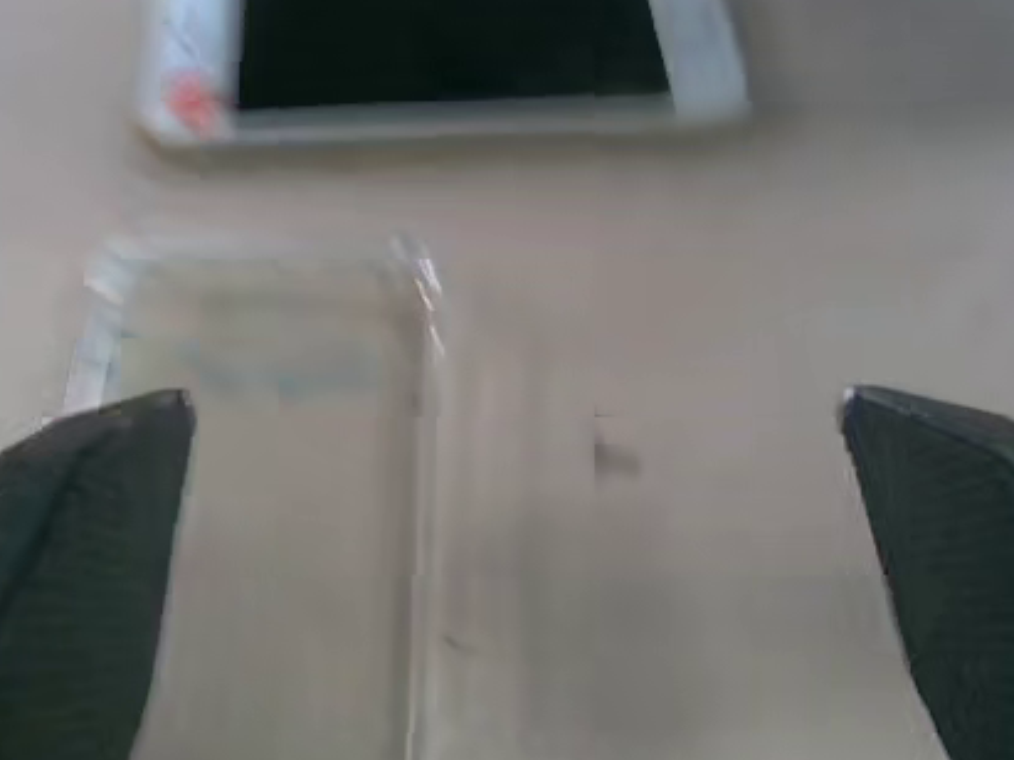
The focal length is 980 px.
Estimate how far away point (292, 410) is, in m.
0.162
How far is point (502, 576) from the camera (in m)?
0.148
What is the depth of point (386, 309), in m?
0.172
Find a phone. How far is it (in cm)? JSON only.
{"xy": [442, 40], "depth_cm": 19.9}
